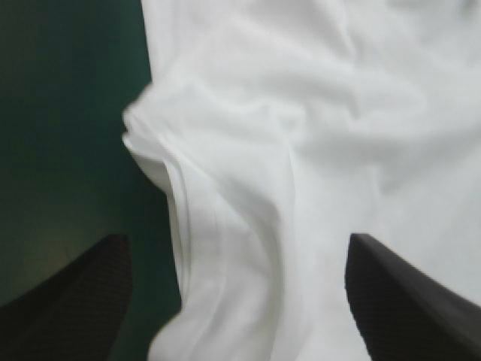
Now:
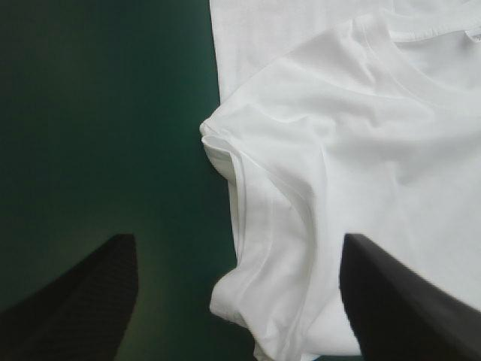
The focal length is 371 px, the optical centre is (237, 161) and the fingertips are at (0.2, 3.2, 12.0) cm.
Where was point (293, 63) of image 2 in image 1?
[251, 25]
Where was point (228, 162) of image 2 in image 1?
[163, 171]
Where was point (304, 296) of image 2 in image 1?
[270, 347]
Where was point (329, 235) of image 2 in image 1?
[298, 266]
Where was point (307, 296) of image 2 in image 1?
[273, 347]
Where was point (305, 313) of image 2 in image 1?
out of view
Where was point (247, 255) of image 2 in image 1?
[194, 295]
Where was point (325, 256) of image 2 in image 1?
[293, 294]
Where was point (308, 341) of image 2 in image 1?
out of view
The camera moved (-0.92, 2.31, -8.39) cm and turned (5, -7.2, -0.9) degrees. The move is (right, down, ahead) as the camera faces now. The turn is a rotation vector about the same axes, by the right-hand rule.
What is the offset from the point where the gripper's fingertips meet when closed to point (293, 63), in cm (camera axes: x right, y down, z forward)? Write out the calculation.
In image 1: (251, 25)
Lens distortion: small
With the camera's turn undone = (251, 25) rotated by (-5, 7.2, 0.9) degrees = (299, 60)
Parallax in x = 299 − 293 = 6 px, too small to triangulate
Depth by eye ≈ 32.8 cm
Right of the camera = (x − centre x) × depth ÷ focal length = (293 − 237) × 32.8 ÷ 371 = 5.0 cm
Down from the camera = (y − centre y) × depth ÷ focal length = (63 − 161) × 32.8 ÷ 371 = -8.7 cm
From the fingertips = (right, down, depth) − fingertips = (5.0, -8.7, 32.8) − (0.2, 3.2, 12.0) = (4.8, -11.9, 20.8) cm
Would closing now pinch that exact spot? no
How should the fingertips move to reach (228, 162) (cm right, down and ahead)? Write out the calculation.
In image 1: (163, 171)
Lens distortion: small
With the camera's turn undone = (163, 171) rotated by (-5, 7.2, 0.9) degrees = (210, 202)
Parallax in y = 202 − 162 = 40 px
Pixels from centre = 202 − 161 = 41 px
Depth = (focal length × move down − pixels from centre × move ahead) ÷ parallax = (371 × 2.31 − 41 × (-8.39)) ÷ 40 = (857.01 − (-343.99)) ÷ 40 = 1201 ÷ 40 = 30.0 cm
Right of the camera = (x − centre x) × depth ÷ focal length = (228 − 237) × 30.0 ÷ 371 = -0.7 cm
Down from the camera = (y − centre y) × depth ÷ focal length = (162 − 161) × 30.0 ÷ 371 = 0.1 cm
From the fingertips = (right, down, depth) − fingertips = (-0.7, 0.1, 30.0) − (0.2, 3.2, 12.0) = (-0.9, -3.1, 18.0) cm
Would closing now pinch that exact spot? no
